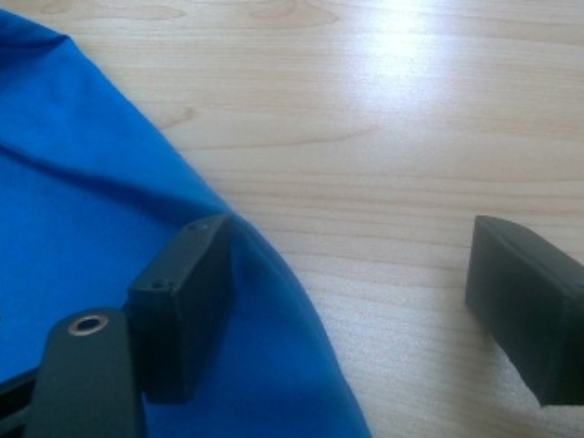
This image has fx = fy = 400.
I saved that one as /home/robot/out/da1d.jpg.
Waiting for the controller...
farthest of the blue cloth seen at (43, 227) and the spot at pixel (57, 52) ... the spot at pixel (57, 52)
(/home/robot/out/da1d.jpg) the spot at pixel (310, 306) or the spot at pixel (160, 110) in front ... the spot at pixel (310, 306)
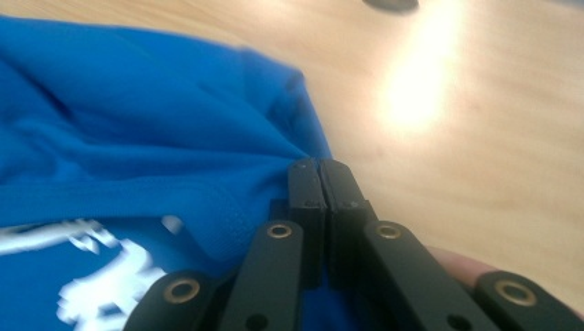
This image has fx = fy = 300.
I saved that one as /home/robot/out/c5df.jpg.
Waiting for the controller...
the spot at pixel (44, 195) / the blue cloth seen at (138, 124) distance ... 4.4 centimeters
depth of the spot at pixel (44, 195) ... 10.3 centimeters
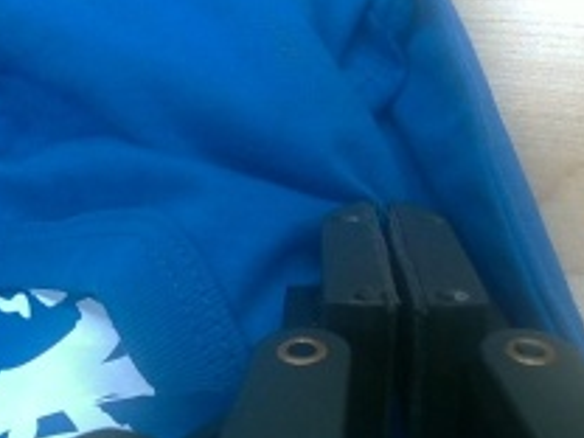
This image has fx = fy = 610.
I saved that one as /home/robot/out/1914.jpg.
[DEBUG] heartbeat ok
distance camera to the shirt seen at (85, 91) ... 13.3 centimeters
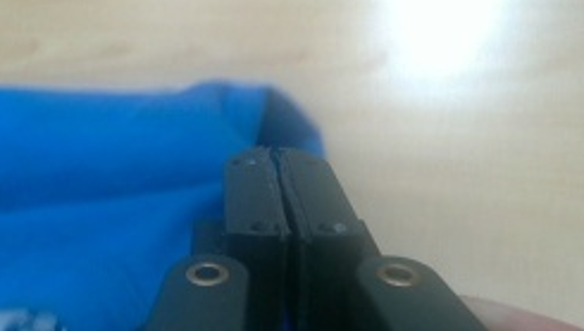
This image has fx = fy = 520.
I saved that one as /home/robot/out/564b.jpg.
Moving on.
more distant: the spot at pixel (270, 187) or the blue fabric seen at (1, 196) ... the blue fabric seen at (1, 196)
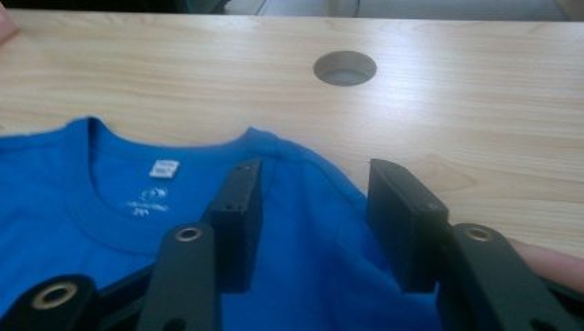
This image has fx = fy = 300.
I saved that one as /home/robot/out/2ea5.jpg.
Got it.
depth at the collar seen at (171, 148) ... 19.9 centimeters
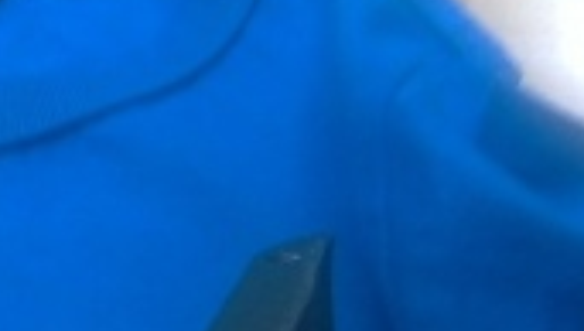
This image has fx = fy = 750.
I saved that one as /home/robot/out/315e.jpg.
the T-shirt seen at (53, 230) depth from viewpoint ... 14.2 centimeters
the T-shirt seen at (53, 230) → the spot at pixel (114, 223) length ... 1.2 centimeters
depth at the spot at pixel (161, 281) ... 11.3 centimeters
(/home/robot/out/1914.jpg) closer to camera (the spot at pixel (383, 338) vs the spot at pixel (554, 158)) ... the spot at pixel (383, 338)
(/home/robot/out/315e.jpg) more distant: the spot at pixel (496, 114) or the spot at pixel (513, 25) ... the spot at pixel (513, 25)
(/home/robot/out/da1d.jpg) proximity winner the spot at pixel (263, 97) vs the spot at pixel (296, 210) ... the spot at pixel (296, 210)
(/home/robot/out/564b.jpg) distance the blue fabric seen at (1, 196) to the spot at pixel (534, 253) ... 17.7 centimeters
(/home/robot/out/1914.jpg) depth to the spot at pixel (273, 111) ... 12.2 centimeters
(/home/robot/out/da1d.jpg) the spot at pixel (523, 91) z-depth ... 14.1 centimeters
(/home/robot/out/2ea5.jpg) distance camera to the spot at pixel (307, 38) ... 27.5 centimeters
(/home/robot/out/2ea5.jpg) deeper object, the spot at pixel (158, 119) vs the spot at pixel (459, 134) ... the spot at pixel (158, 119)
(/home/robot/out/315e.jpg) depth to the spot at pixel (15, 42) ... 17.6 centimeters
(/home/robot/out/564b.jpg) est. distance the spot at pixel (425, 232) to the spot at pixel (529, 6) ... 12.5 centimeters
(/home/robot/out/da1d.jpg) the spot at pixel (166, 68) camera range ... 15.9 centimeters
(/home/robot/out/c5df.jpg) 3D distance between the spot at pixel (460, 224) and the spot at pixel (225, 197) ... 10.5 centimeters
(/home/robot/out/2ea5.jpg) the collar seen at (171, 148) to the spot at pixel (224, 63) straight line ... 10.1 centimeters
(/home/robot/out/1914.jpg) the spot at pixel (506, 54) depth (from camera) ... 14.1 centimeters
